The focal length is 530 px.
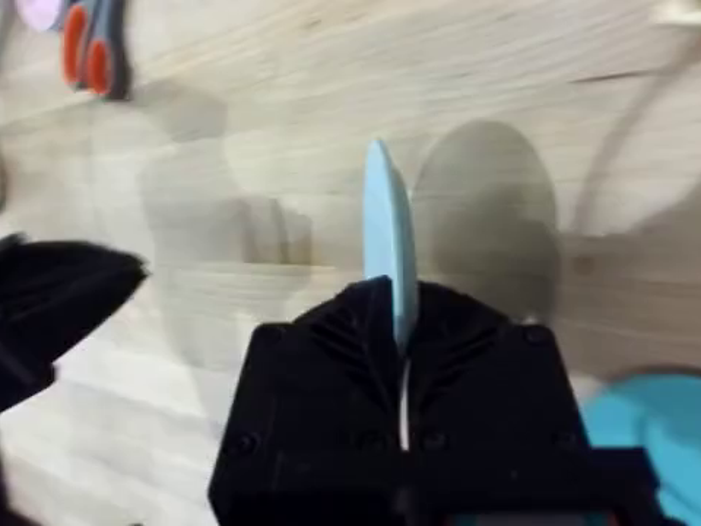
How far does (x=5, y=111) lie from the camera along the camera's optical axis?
585 millimetres

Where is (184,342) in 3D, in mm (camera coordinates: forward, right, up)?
(464, -138, -67)

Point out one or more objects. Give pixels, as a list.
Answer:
- plate (384, 233)

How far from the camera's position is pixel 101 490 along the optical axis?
61.7 centimetres

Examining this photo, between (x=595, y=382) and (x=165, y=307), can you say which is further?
(x=165, y=307)

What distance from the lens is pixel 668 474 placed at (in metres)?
0.240

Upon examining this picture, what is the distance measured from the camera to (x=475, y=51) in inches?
10.14

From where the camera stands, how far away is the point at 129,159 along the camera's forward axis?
462mm

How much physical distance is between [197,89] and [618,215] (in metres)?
0.297

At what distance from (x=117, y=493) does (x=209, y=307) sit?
296 mm

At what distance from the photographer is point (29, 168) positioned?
574 millimetres

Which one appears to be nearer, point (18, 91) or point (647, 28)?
point (647, 28)

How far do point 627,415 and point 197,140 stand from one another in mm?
332

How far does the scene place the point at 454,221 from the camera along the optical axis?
0.933 feet

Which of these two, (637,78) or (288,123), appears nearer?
(637,78)

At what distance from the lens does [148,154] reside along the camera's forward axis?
44.4cm

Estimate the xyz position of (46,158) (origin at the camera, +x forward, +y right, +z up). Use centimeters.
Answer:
(54.8, -29.6, 10.2)

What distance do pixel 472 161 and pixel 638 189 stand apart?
81 millimetres
